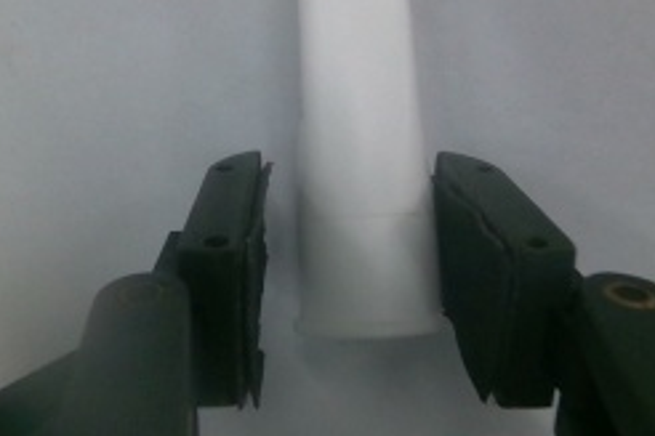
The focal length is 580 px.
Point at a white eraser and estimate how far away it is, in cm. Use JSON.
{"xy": [355, 110], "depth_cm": 8.1}
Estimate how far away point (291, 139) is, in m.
0.117
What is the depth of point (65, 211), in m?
0.117
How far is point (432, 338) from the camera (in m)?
0.111
